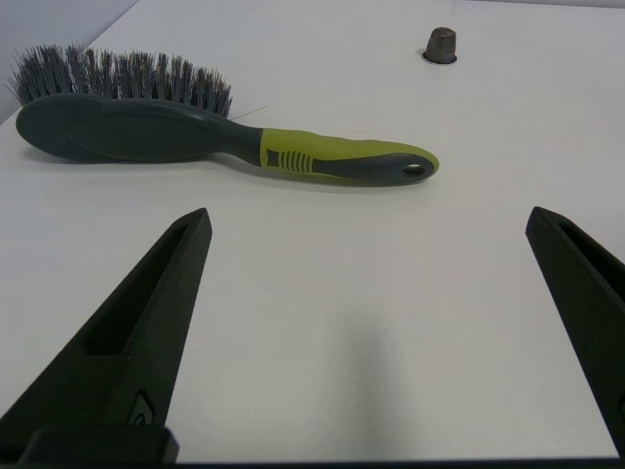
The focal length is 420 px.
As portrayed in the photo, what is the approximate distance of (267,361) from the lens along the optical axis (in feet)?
0.636

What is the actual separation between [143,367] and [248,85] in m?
0.352

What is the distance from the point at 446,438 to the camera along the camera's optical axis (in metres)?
0.165

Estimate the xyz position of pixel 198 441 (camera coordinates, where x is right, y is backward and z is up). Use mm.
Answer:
(-45, -169, -83)

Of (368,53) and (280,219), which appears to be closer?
(280,219)

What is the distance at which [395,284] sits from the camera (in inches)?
8.79

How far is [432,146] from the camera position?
316 millimetres

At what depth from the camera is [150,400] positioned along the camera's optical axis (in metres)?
0.080

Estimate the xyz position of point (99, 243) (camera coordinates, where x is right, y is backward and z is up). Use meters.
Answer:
(-0.122, -0.249, -0.006)

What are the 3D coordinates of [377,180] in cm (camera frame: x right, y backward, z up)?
(4.2, -27.0, 3.5)

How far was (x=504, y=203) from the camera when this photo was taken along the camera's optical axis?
0.880 feet

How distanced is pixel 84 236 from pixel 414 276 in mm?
192

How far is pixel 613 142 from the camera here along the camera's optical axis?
12.49 inches

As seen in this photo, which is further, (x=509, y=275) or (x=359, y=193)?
(x=359, y=193)

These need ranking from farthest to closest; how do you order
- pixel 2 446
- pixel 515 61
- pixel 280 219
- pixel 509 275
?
pixel 515 61, pixel 280 219, pixel 509 275, pixel 2 446

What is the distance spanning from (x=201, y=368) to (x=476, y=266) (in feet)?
0.502

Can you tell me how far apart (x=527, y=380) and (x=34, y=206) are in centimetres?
29.7

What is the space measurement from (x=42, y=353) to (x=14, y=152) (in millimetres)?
187

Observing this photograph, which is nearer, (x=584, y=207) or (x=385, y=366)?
(x=385, y=366)

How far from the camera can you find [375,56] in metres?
0.437

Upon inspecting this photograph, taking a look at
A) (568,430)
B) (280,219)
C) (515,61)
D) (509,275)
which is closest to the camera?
(568,430)

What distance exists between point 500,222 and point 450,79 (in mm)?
205

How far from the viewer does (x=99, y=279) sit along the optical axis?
0.230 m
